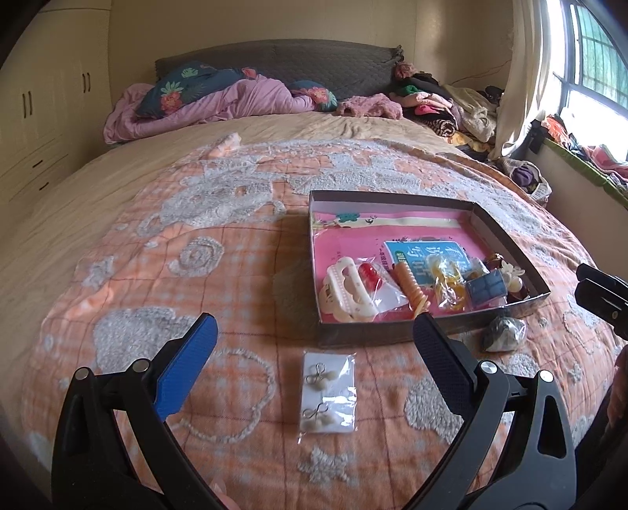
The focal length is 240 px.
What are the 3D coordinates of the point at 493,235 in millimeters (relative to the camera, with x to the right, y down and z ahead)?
(293, -24, 314)

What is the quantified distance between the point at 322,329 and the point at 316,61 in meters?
2.04

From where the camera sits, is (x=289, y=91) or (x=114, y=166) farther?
(x=289, y=91)

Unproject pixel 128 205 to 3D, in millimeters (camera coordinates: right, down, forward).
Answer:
(-388, -94, 393)

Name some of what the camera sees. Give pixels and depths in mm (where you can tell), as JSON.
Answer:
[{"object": "purple duvet", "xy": [220, 102], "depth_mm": 1112}, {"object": "blue square", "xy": [487, 287], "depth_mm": 205}, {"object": "orange spiral tie", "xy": [412, 283]}, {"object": "shallow grey box", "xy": [387, 197], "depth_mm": 355}]

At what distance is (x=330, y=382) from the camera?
158mm

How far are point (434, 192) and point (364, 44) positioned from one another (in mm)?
1901

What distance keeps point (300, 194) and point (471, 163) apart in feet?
2.07

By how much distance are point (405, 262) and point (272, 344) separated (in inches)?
6.51

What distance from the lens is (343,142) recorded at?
2.261 feet

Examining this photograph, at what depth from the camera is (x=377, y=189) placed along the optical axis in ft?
1.46

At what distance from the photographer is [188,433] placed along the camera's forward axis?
0.13 meters

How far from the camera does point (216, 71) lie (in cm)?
111.0

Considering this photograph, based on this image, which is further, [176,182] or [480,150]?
[480,150]

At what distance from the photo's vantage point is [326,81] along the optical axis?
1576 mm

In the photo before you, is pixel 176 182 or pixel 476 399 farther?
pixel 176 182

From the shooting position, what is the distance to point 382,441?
13.3 centimetres

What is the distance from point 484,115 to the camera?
3.920 ft
